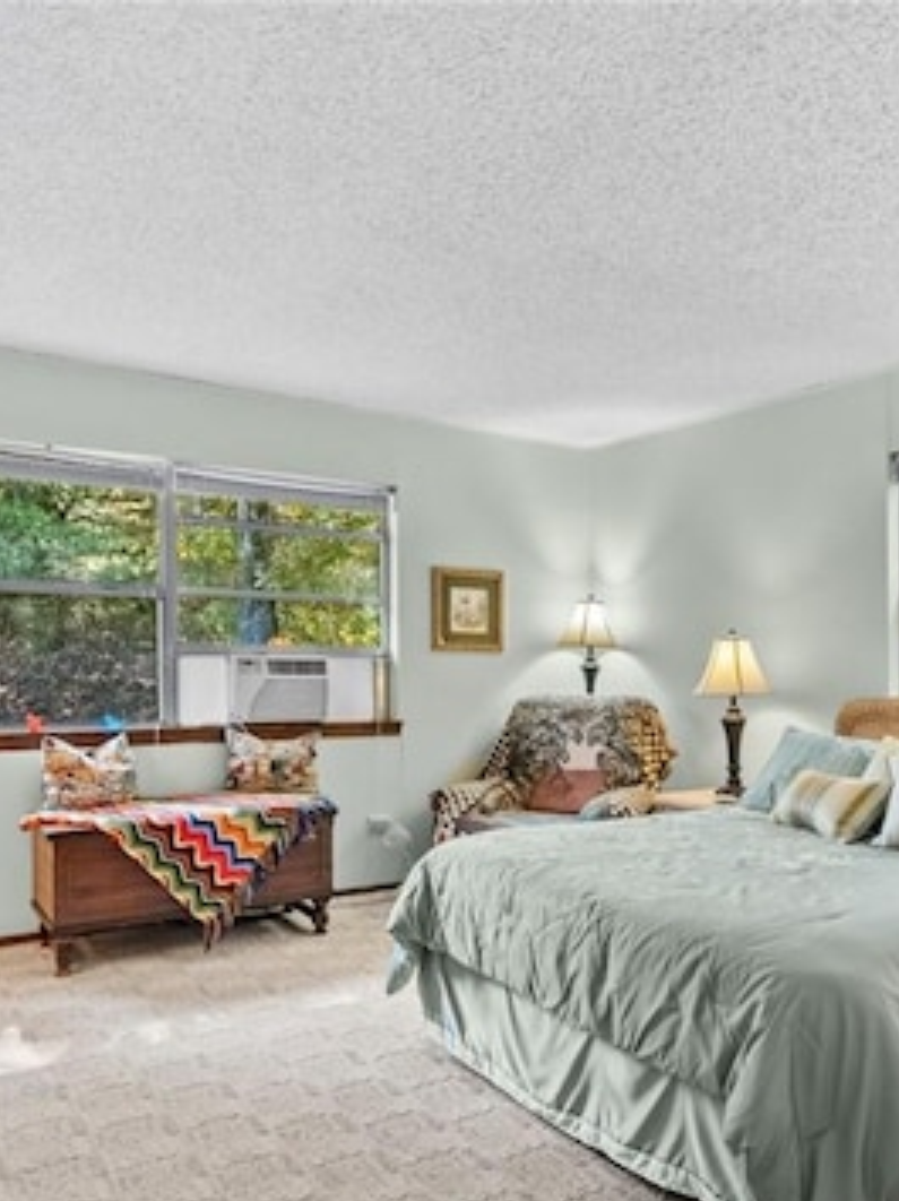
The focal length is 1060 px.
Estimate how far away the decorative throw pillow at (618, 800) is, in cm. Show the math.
Edge pixels: (581, 807), (657, 800)
True span ≈ 34.1 cm
Apparent span = √((657 - 581)² + (807 - 800)²) = 76 px
Depth = focal length × true span / apparent span = 1060 × 34.1 / 76 = 475.6 cm
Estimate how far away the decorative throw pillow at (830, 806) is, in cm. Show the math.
Edge pixels: (786, 785), (878, 818)
True span ≈ 33.4 cm
Apparent span = √((878 - 786)² + (818 - 785)²) = 98 px
Depth = focal length × true span / apparent span = 1060 × 33.4 / 98 = 361.3 cm
